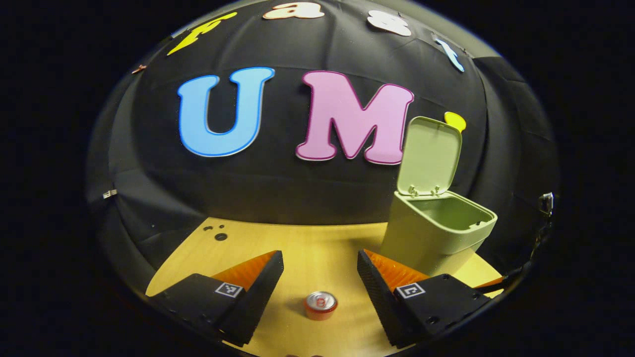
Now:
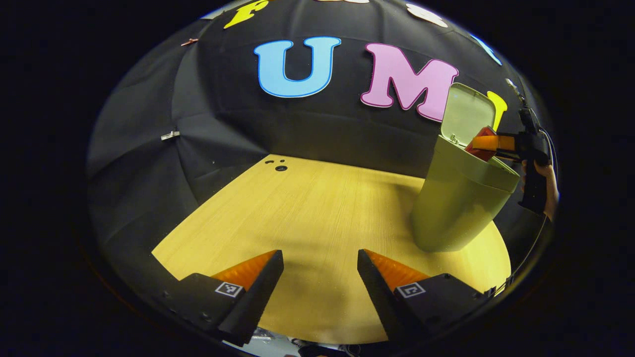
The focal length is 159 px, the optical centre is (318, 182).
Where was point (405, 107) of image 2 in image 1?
[350, 155]
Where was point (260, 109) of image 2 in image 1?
[187, 169]
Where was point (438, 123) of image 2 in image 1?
[395, 167]
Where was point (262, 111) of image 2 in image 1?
[189, 172]
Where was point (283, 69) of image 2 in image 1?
[205, 117]
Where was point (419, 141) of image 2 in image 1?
[373, 190]
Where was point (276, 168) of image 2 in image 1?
[215, 237]
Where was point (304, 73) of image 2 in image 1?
[228, 123]
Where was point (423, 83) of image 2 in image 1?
[371, 120]
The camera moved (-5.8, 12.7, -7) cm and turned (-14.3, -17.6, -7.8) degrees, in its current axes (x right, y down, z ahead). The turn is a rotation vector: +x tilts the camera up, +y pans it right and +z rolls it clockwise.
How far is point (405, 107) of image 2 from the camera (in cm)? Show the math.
Match in image 1: (350, 155)
Lens distortion: too large to triangulate
Depth by eye ≈ 44.8 cm
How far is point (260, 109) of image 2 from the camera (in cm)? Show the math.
Match in image 1: (187, 169)
Lens distortion: too large to triangulate
Depth by eye ≈ 57.9 cm
